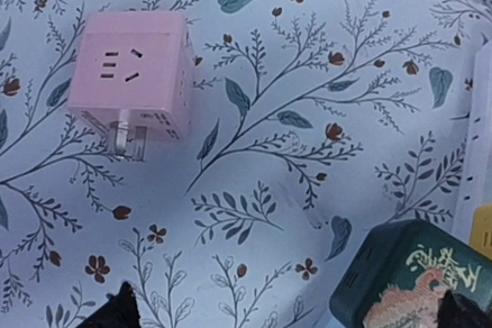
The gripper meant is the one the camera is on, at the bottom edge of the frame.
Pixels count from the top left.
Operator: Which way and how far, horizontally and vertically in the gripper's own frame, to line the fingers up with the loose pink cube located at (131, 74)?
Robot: 8.0 cm to the left, then 3.1 cm up.
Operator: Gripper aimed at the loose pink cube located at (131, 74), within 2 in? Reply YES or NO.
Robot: NO.
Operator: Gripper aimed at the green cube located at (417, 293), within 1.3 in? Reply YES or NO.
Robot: NO.
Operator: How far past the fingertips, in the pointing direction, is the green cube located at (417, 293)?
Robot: About 3.3 cm.
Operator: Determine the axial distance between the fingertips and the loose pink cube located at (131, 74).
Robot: Roughly 11.4 cm.
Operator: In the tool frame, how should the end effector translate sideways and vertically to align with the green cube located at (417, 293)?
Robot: 5.1 cm to the right, then 3.3 cm down.
